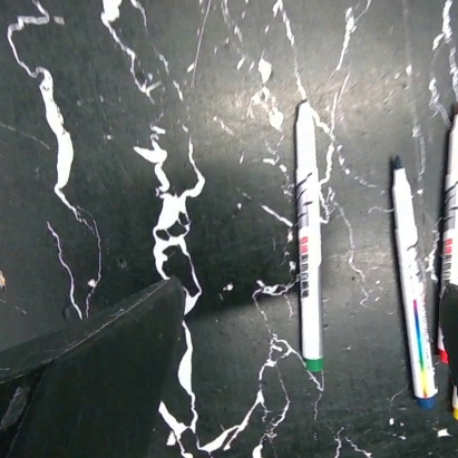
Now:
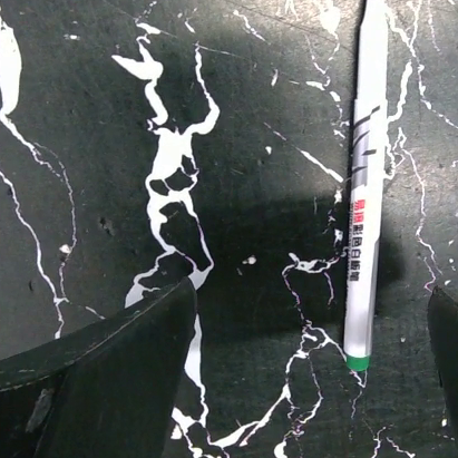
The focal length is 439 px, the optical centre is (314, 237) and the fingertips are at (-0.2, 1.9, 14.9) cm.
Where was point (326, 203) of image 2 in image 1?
[282, 242]
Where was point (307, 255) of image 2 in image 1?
[270, 281]
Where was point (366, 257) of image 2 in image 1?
[312, 278]
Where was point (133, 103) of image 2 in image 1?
[146, 177]
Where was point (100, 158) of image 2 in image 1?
[122, 216]
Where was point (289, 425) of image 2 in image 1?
[264, 428]
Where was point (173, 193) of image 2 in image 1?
[172, 239]
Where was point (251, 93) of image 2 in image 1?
[226, 168]
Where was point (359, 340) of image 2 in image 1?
[313, 346]
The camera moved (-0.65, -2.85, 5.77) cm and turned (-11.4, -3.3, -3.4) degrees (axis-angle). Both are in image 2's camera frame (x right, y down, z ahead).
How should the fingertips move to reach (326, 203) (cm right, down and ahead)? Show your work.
In image 1: (282, 242)
Lens distortion: small
Without the rotation = (282, 242) rotated by (11.4, 3.3, 3.4) degrees = (309, 153)
Shift in y = 153 − 203 = -50 px
Pixels from centre = 153 − 237 = -84 px
Depth = (focal length × move down − pixels from centre × move ahead) / shift = (439 × (-2.85) − (-84) × 5.77) / (-50) = (-1251.15 − (-484.68)) / (-50) = -766.47 / (-50) = 15.3 cm
Right of the camera = (x − centre x) × depth / focal length = (326 − 314) × 15.3 / 439 = 0.4 cm
Down from the camera = (y − centre y) × depth / focal length = (203 − 237) × 15.3 / 439 = -1.2 cm
Offset = (right, down, depth) − fingertips = (0.4, -1.2, 15.3) − (-0.2, 1.9, 14.9) = (0.6, -3.1, 0.4) cm
If I closed now, would that point be between the fingertips? no
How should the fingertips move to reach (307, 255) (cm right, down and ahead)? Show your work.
In image 1: (270, 281)
Lens distortion: small
Without the rotation = (270, 281) rotated by (11.4, 3.3, 3.4) degrees = (296, 191)
Shift in y = 191 − 255 = -64 px
Pixels from centre = 191 − 237 = -46 px
Depth = (focal length × move down − pixels from centre × move ahead) / shift = (439 × (-2.85) − (-46) × 5.77) / (-64) = (-1251.15 − (-265.42)) / (-64) = -985.73 / (-64) = 15.4 cm
Right of the camera = (x − centre x) × depth / focal length = (307 − 314) × 15.4 / 439 = -0.2 cm
Down from the camera = (y − centre y) × depth / focal length = (255 − 237) × 15.4 / 439 = 0.6 cm
Offset = (right, down, depth) − fingertips = (-0.2, 0.6, 15.4) − (-0.2, 1.9, 14.9) = (0.0, -1.3, 0.5) cm
If I closed now, would that point be between the fingertips? maybe
